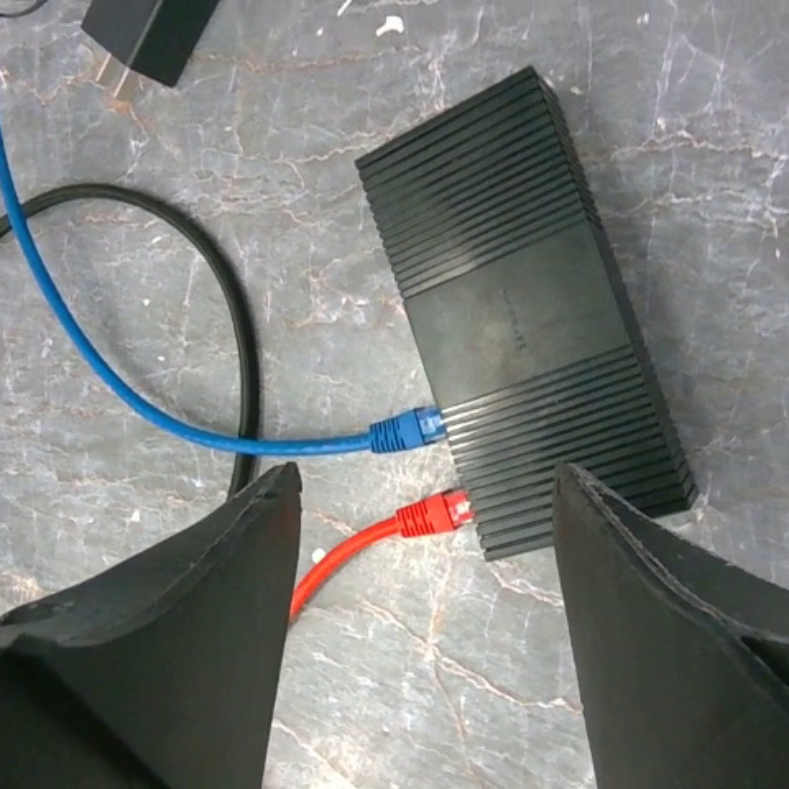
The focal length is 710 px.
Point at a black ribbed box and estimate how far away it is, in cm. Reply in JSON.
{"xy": [530, 341], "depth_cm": 21.6}
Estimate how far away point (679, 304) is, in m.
0.224
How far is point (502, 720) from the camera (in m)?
0.255
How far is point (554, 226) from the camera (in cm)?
21.1
